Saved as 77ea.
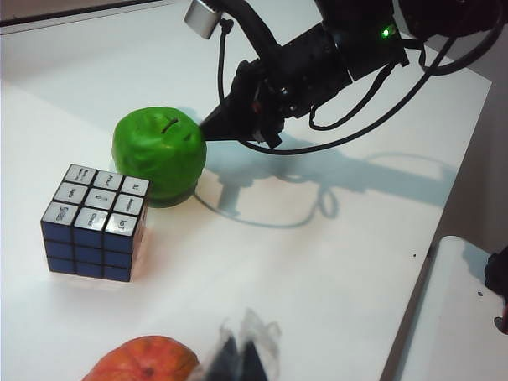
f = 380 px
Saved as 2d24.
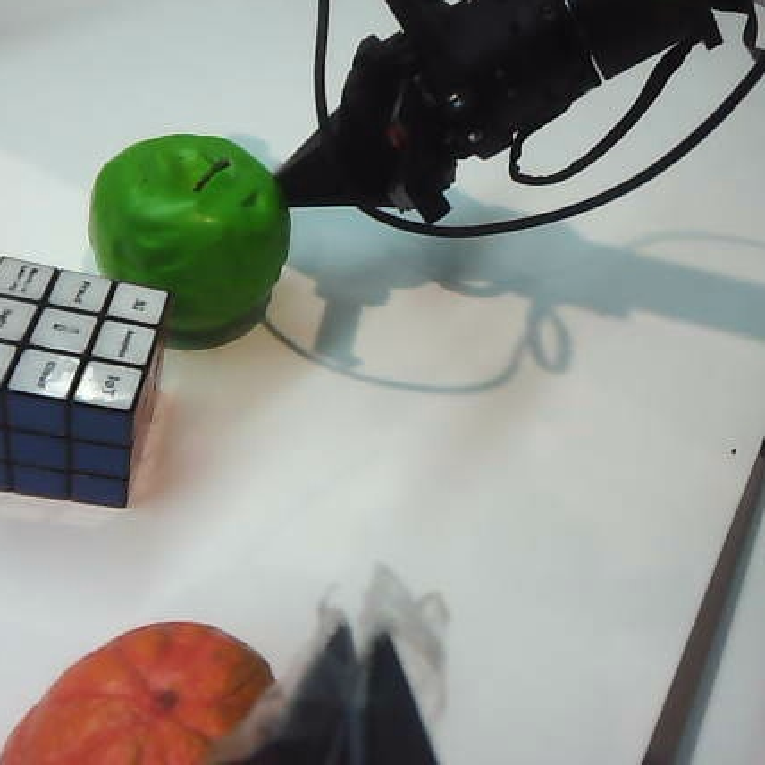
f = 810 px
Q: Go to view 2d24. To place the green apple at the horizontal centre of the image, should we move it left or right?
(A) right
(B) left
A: A
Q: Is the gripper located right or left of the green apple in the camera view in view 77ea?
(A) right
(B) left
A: A
